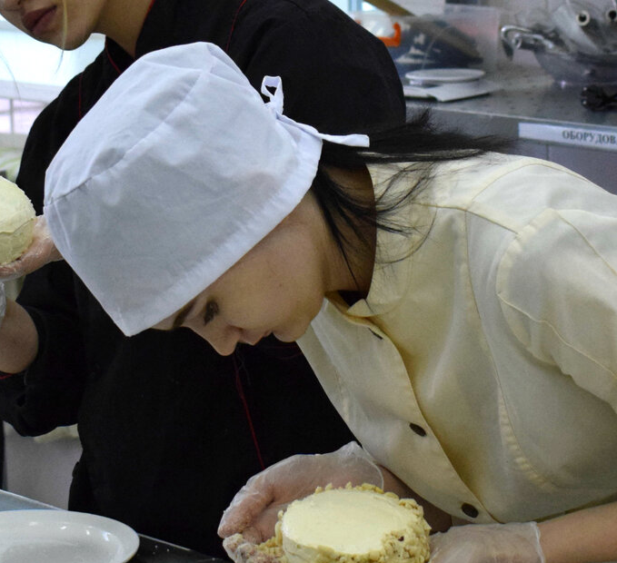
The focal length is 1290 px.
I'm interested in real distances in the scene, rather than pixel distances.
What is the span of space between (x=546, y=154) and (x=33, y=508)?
60.6 inches

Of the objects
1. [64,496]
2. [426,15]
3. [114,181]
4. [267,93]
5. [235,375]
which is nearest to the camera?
[114,181]

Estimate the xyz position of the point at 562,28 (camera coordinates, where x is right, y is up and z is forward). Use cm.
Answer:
(47, 47, 237)

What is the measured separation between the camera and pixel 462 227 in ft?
3.76

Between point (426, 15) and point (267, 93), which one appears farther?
point (426, 15)

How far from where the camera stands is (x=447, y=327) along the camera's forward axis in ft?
3.98

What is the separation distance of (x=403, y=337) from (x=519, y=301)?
0.63ft

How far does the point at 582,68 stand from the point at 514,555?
145 cm

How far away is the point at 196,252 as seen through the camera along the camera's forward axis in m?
1.09

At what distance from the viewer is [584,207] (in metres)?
1.08

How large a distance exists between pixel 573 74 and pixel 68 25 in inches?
44.7

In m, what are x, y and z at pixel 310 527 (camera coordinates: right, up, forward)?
(0.00, -0.22, 1.17)

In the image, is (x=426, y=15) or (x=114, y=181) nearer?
(x=114, y=181)

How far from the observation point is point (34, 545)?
1430 millimetres

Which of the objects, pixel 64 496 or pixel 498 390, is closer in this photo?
pixel 498 390

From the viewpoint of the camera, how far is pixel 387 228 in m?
1.16

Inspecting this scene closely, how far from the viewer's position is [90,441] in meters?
1.68

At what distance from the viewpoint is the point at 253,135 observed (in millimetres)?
1115

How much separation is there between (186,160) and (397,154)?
0.22 metres

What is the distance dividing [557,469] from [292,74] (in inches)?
22.9

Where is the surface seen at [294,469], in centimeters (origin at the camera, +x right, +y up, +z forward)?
(-1, -20, 137)

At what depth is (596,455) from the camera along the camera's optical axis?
1185 mm

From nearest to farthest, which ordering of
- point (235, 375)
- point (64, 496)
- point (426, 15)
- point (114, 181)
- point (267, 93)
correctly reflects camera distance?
point (114, 181) < point (267, 93) < point (235, 375) < point (426, 15) < point (64, 496)
